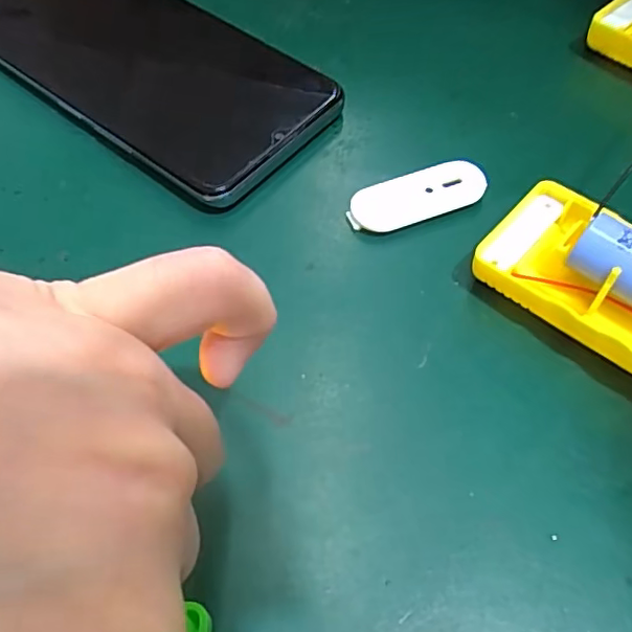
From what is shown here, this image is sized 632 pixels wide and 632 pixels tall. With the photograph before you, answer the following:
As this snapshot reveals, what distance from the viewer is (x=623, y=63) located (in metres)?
0.255

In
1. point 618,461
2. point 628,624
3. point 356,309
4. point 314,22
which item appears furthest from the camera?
point 314,22

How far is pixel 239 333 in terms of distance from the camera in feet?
0.386

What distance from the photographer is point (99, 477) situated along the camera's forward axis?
78 millimetres

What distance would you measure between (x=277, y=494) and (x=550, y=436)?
0.079 meters

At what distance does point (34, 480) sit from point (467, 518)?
12.1cm

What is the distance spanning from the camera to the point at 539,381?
18.4 centimetres

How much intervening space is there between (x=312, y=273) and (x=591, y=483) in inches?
4.07

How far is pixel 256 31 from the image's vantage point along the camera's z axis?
25.3cm

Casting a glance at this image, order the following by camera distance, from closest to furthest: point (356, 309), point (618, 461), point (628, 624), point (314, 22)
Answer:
point (628, 624), point (618, 461), point (356, 309), point (314, 22)

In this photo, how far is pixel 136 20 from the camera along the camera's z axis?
0.317 metres

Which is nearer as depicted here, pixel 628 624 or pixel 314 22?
pixel 628 624

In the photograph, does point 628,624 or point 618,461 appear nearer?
point 628,624

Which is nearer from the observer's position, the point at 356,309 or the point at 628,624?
the point at 628,624

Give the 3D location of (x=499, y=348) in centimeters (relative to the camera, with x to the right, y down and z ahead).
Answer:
(5.6, 1.0, 18.9)

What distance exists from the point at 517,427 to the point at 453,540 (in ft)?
0.126

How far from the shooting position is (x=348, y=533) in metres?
0.160

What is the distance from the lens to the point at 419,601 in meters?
0.152

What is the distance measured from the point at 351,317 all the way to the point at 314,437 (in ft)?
0.135

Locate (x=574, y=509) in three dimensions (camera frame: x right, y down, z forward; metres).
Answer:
(0.069, 0.052, 0.164)

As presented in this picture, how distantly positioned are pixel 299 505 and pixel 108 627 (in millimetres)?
96

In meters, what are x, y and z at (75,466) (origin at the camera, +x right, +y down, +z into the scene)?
(-0.030, 0.019, 0.076)

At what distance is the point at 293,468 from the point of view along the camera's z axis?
0.558ft
